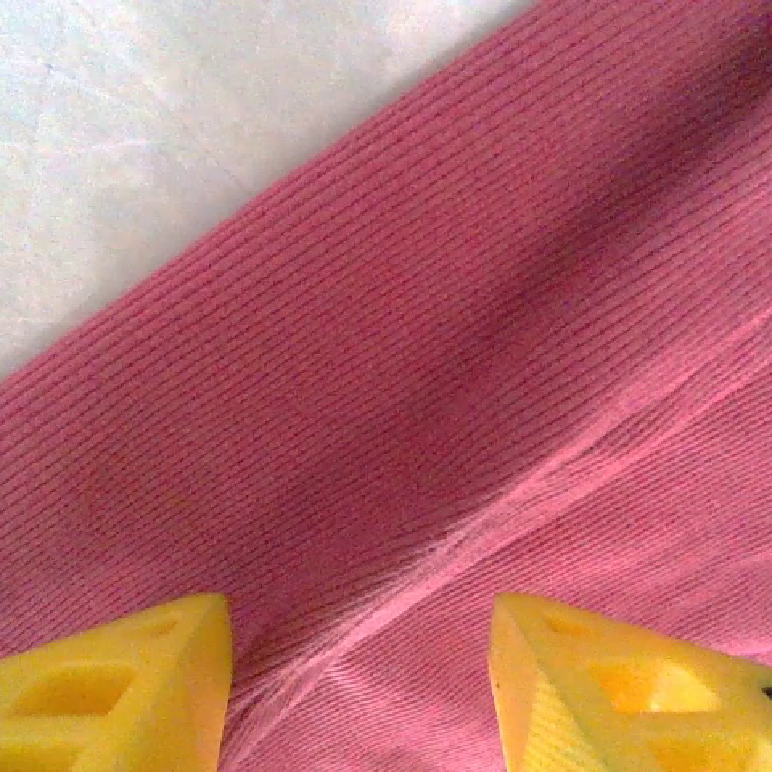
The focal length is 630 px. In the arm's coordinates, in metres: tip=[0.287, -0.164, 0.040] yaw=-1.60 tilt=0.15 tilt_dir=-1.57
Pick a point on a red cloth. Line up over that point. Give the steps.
Red cloth: at (546, 338)
Spot straight below the gripper: (350, 576)
Gap right in the picture ≈ 0.031 m
Gap up in the picture ≈ 0.037 m
Picture right, in the arm's axes = (cos(yaw), sin(yaw)) = (cos(-1.60), sin(-1.60)) = (-0.029, -1.000)
Picture up, in the arm's axes = (-sin(yaw), cos(yaw)) = (1.000, -0.029)
Move = gap right · picture right + gap up · picture up = 0.031 · (-0.029, -1.000) + 0.037 · (1.000, -0.029) = (0.036, -0.032) m
Target = tip + move = (0.287, -0.164) + (0.036, -0.032) = (0.323, -0.196) m
Length of the move = √(0.036² + (-0.032)²) = 0.048 m
Lined up already (within 0.02 m)? 0.048 ≥ 0.02, so no
